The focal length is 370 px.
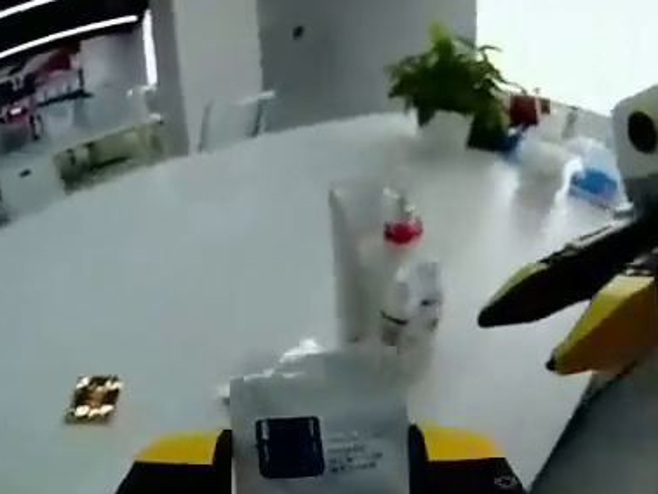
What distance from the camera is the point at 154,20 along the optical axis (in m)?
2.271

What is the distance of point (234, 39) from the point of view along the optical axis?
2475mm

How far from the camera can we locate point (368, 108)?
2.832 m

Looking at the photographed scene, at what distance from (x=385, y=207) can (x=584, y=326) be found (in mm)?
234

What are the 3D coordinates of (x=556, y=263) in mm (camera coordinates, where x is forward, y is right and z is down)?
(175, 125, 7)

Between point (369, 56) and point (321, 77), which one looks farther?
point (321, 77)

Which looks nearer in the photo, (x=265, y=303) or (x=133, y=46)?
(x=265, y=303)

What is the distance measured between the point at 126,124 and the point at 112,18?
314.9 cm

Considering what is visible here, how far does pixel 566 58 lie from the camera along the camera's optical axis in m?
1.662

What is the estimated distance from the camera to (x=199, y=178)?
35.55 inches

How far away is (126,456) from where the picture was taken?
0.260m

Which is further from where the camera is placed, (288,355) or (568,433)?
(288,355)

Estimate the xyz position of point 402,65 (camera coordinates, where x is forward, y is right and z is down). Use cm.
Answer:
(100.4, 22.7, -55.0)

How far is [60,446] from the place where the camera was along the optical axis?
255mm

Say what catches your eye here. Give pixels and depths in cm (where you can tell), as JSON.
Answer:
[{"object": "potted plant", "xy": [453, 72], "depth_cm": 91.5}, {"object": "white table", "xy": [133, 263], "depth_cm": 54.9}, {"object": "dark blue label", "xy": [315, 454], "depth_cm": 9.4}, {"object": "red collar", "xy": [402, 232], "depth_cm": 33.4}, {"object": "small gold wrapper", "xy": [94, 399], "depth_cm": 31.2}, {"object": "white chair", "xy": [655, 487]}]

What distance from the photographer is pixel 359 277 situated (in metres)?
0.313

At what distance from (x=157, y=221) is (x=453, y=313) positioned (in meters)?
0.580

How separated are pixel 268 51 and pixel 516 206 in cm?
324.1
